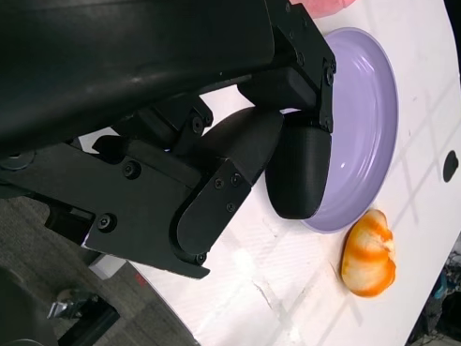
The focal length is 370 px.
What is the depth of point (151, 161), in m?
0.090
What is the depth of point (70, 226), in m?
0.081
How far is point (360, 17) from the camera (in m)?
0.401
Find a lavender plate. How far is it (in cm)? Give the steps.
Pixel: (365, 98)
Edge pixels: (343, 228), (367, 34)
Size in the image = sqrt((367 - 343)^2 + (228 - 34)^2) = 195 px
Physical size: about 21.2 cm
Depth = focal length * physical size / size in the image = 370 * 21.2 / 195 = 40.2 cm
